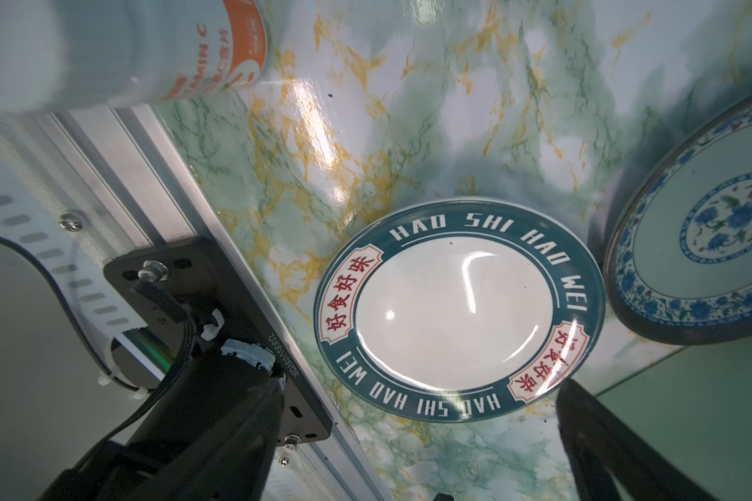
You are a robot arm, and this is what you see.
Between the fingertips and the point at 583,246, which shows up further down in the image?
The fingertips are further down in the image.

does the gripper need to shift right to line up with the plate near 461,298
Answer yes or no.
yes

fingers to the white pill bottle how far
Looks like 11.6 cm.

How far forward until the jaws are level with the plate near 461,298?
The plate near 461,298: 9.1 cm.

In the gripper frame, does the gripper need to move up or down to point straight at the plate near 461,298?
It's down in the gripper's frame.

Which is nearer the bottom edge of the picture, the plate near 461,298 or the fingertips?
The fingertips are closer to the bottom edge than the plate near 461,298.

